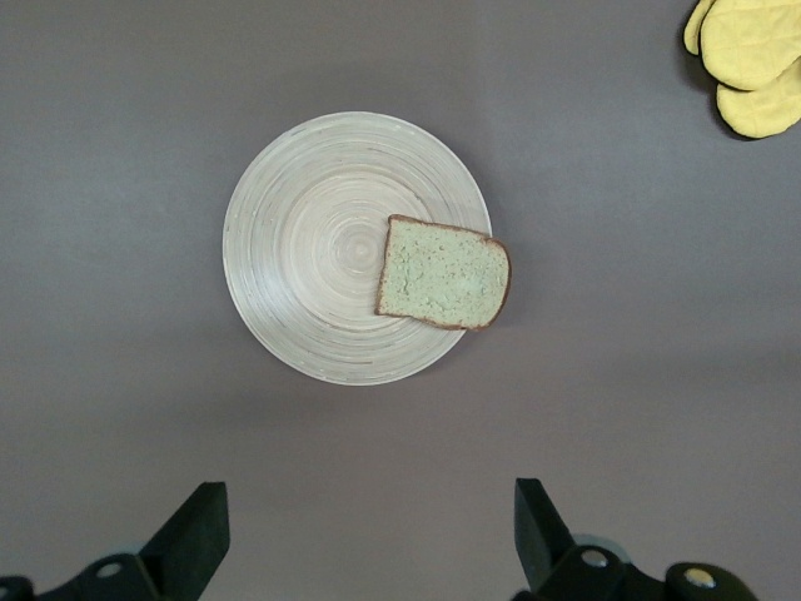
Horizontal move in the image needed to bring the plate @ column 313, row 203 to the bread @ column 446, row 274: right.
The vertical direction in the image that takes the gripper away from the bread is down.
